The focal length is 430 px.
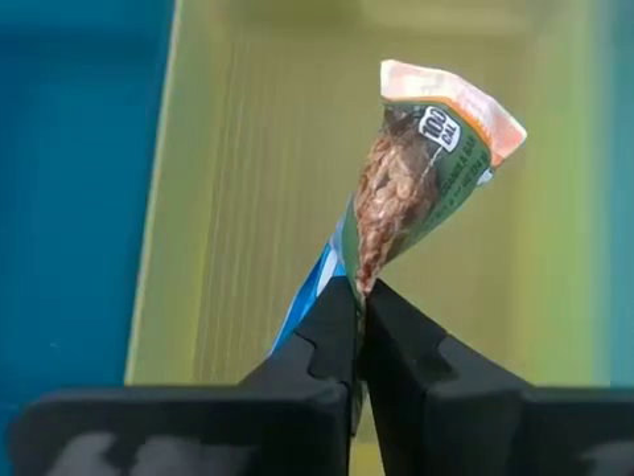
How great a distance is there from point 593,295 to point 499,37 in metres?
0.15

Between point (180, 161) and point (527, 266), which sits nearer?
point (180, 161)

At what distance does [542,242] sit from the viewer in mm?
234

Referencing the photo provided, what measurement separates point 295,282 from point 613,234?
0.18 m

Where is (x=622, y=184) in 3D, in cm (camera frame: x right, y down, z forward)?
(17.0, -3.0, 23.9)

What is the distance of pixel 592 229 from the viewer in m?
0.24

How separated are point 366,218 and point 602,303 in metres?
0.20

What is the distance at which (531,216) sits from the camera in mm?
238

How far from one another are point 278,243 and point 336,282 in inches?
5.58

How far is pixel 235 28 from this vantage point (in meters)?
0.25

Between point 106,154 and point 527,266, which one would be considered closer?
point 527,266

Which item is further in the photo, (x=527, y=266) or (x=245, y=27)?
(x=245, y=27)

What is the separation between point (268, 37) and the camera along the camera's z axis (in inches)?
10.25

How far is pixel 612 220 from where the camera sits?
9.33 inches

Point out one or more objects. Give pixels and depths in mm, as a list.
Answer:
- granola bar (414, 173): 92 mm

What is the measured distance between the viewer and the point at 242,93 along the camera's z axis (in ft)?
0.84

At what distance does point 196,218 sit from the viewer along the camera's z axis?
232 millimetres

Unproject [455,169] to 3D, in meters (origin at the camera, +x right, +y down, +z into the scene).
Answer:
(0.029, -0.014, 0.091)
